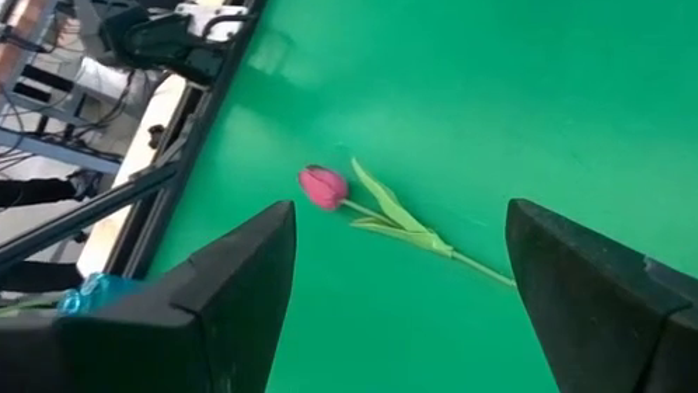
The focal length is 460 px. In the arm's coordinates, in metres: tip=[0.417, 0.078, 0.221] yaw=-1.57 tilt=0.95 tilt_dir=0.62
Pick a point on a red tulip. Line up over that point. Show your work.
Red tulip: pixel (324, 184)
Where the gripper would land: (614, 275)
Error right in the picture ≈ -0.206 m
Error up in the picture ≈ 0.082 m
Picture right, in the arm's axes = (cos(yaw), sin(yaw)) = (cos(-1.57), sin(-1.57)) = (0.001, -1.000)
Picture up, in the arm's axes = (-sin(yaw), cos(yaw)) = (1.000, 0.001)
Move = error right · picture right + error up · picture up = -0.206 · (0.001, -1.000) + 0.082 · (1.000, 0.001) = (0.082, 0.206) m
Target = tip + move = (0.417, 0.078) + (0.082, 0.206) = (0.499, 0.284) m
Distance to move = √(0.082² + 0.206²) = 0.222 m
Lined up before moving (within 0.02 m)? 0.222 ≥ 0.02, so no
